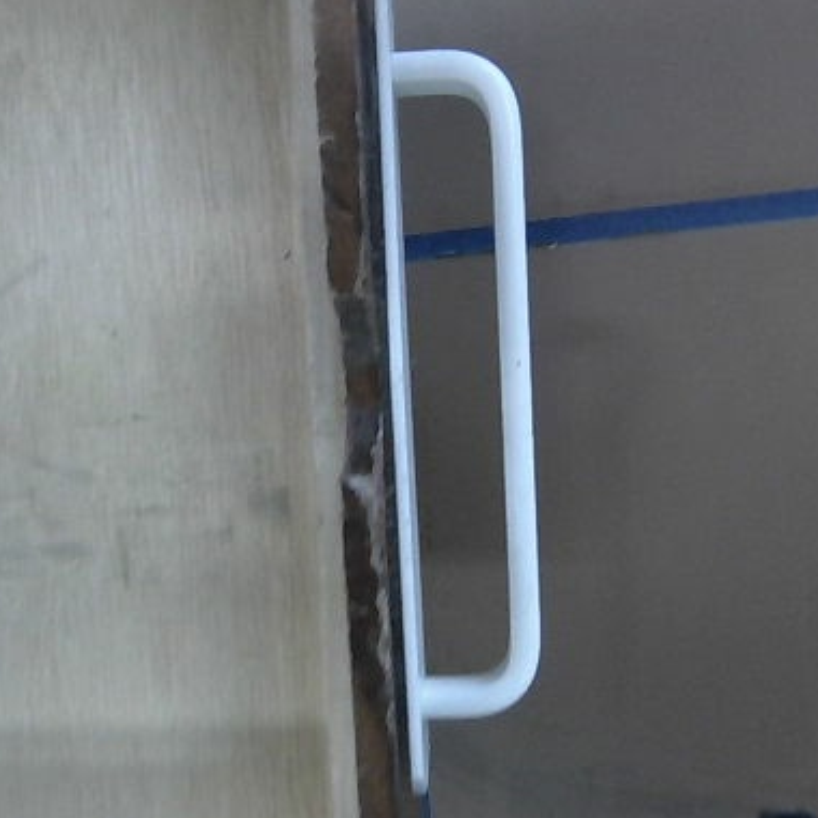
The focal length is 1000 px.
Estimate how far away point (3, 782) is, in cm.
31.0
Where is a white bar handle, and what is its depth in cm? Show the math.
Position in the image: (418, 74)
Edges: (447, 50), (473, 714)
Span in the image = √((473 - 447)² + (714 - 50)²) = 665 px
Physical span ≈ 16.5 cm
Depth = focal length × physical span / span in the image = 1000 × 16.5 / 665 = 24.8 cm
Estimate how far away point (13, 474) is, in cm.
30.2
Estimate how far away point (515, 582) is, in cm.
25.1
